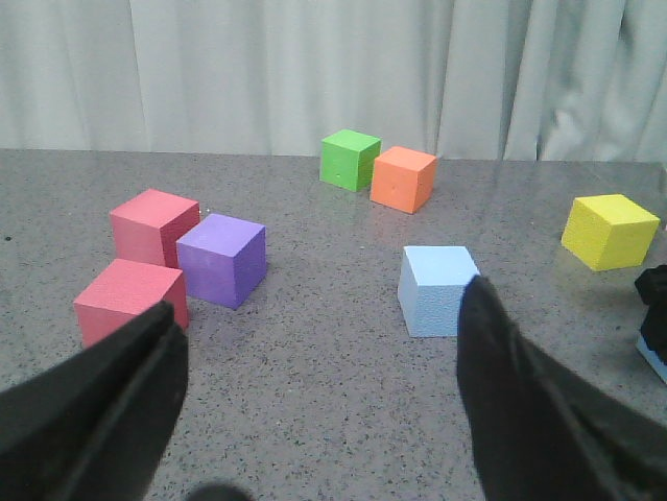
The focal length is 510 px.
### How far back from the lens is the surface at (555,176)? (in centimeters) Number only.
76

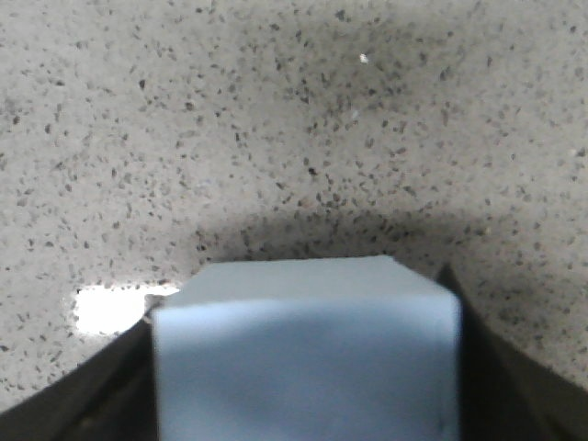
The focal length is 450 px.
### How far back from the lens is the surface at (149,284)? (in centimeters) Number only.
15

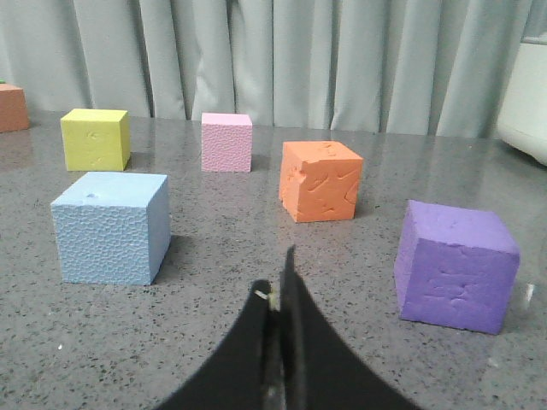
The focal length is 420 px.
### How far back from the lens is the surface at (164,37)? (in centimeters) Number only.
71

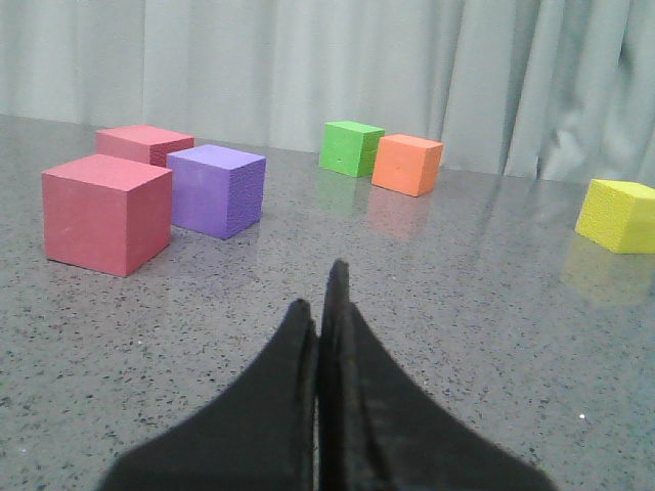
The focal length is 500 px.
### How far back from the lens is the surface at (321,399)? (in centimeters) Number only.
10

